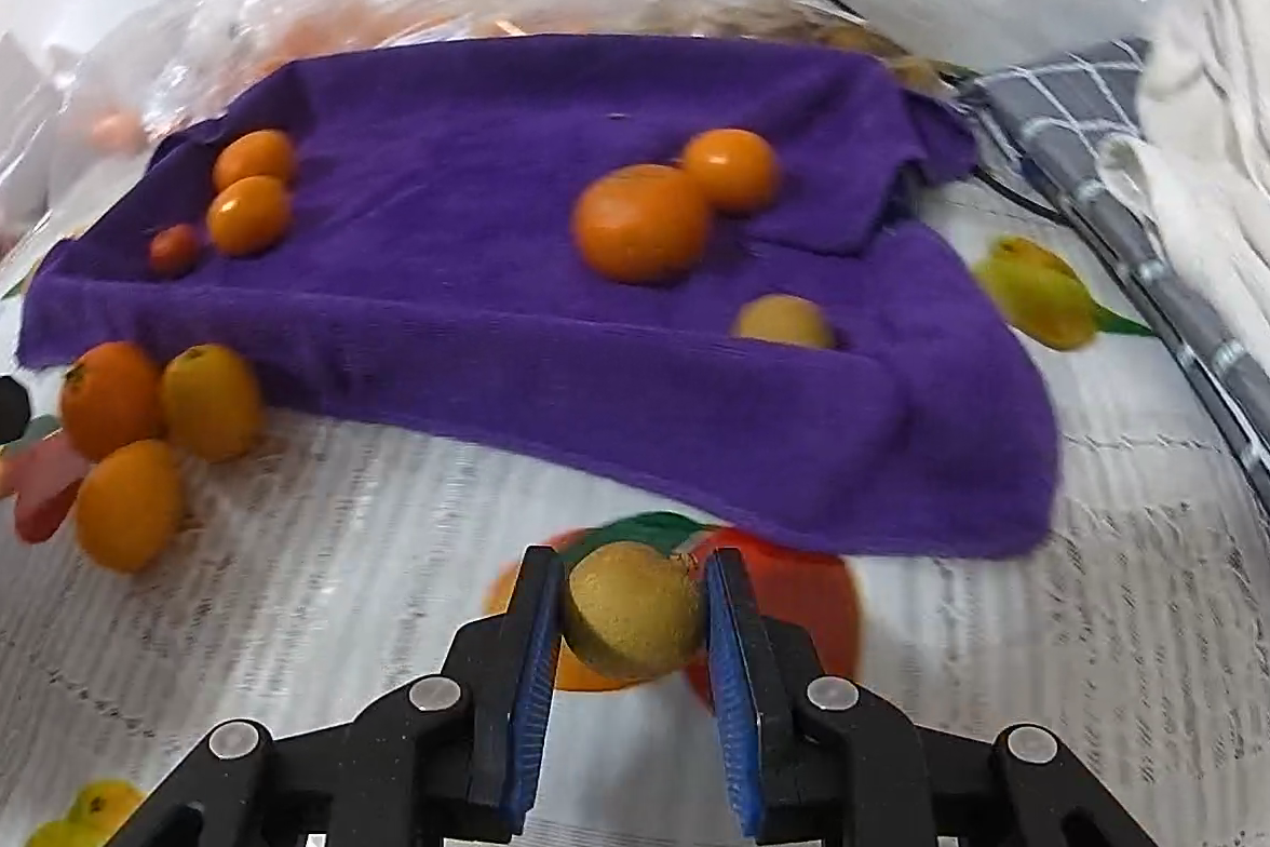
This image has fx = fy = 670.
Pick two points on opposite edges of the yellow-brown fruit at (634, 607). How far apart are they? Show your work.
Real span ≈ 2.4 cm
Opposite edges: (634, 541), (634, 681)
Span in pixels = 681 - 541 = 140 px
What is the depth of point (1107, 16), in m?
0.23
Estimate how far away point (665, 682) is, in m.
0.13
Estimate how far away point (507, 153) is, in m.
0.27
